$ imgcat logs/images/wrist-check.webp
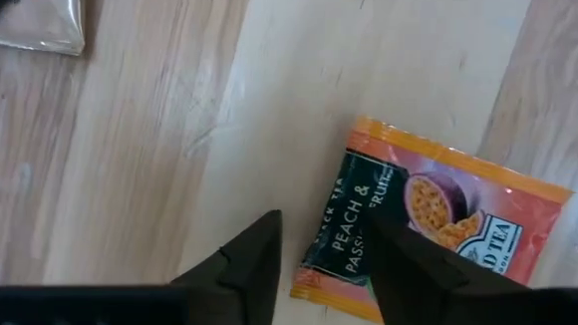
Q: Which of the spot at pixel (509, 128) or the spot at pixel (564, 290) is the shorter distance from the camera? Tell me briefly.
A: Looks like the spot at pixel (564, 290).
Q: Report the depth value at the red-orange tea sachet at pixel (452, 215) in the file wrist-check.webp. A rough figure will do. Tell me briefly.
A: About 11 cm.
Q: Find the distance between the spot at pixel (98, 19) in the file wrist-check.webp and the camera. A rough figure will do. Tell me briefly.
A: Looks like 10 cm.
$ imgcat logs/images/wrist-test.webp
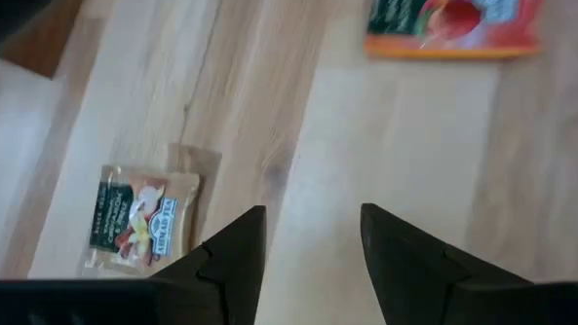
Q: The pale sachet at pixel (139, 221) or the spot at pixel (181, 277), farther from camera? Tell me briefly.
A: the pale sachet at pixel (139, 221)
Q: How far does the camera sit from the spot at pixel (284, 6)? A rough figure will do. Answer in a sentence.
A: The spot at pixel (284, 6) sits about 19 cm away.
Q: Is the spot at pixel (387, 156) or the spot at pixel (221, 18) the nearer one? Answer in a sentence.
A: The spot at pixel (387, 156) sits closer.
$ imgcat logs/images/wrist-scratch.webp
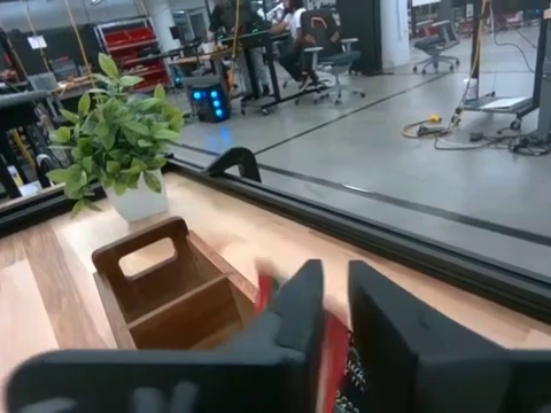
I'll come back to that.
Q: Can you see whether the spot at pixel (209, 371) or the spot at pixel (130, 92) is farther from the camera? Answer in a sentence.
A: The spot at pixel (130, 92) is the farther one.
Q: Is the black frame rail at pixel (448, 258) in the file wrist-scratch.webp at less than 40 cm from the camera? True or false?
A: true
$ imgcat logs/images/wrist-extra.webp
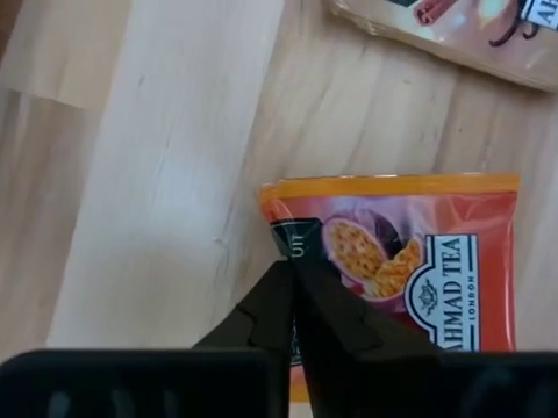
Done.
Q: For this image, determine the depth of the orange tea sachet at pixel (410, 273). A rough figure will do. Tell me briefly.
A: Maybe 9 cm.
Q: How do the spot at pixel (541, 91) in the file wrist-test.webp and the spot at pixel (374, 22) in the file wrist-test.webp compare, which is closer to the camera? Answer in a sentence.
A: It looks like the spot at pixel (541, 91) in the file wrist-test.webp is nearer.
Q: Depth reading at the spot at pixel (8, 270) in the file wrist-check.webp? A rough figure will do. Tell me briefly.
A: About 11 cm from the camera.
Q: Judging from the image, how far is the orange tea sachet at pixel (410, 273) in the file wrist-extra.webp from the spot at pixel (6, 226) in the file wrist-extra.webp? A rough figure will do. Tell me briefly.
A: ~11 cm
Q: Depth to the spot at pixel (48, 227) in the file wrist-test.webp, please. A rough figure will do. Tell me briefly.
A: Somewhere near 22 cm.
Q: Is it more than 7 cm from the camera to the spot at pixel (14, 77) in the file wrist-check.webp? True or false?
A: true
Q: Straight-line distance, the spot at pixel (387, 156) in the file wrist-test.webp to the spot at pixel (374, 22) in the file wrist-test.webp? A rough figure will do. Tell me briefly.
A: Just about 7 cm.
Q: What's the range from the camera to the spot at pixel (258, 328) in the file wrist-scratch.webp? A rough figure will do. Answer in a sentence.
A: It's about 7 cm away.
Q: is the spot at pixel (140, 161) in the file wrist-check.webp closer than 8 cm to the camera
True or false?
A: false
